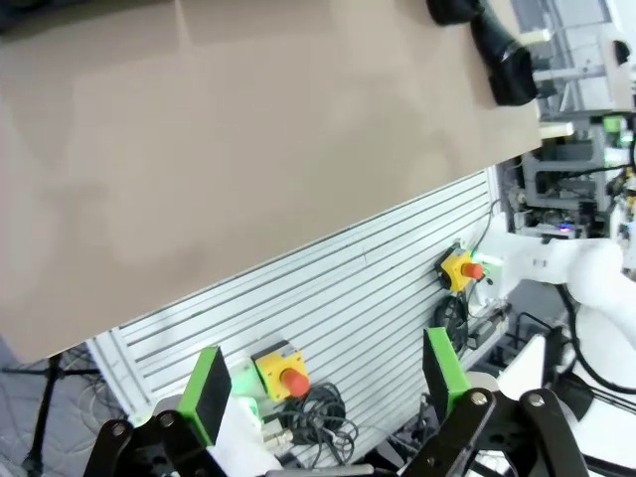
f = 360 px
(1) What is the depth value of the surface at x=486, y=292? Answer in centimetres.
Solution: About 91.2 centimetres.
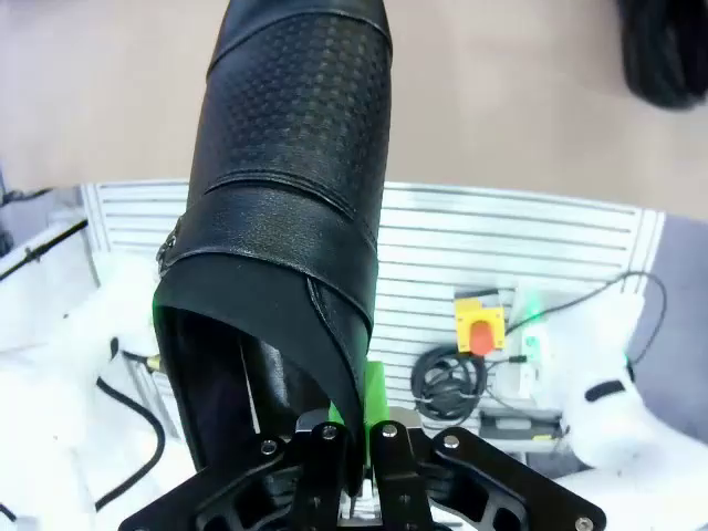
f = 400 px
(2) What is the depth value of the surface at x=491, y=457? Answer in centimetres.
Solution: About 9.8 centimetres.
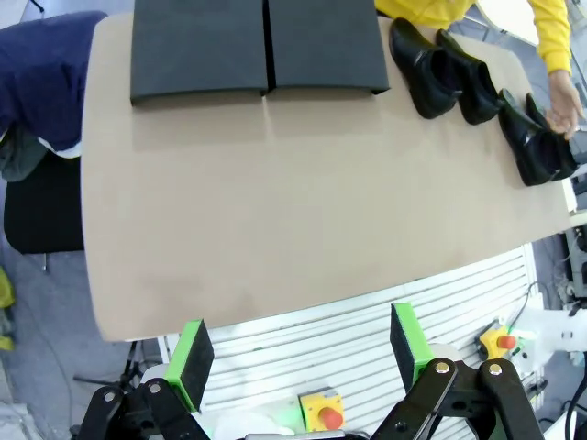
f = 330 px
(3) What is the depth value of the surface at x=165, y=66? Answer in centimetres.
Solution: About 43.6 centimetres.
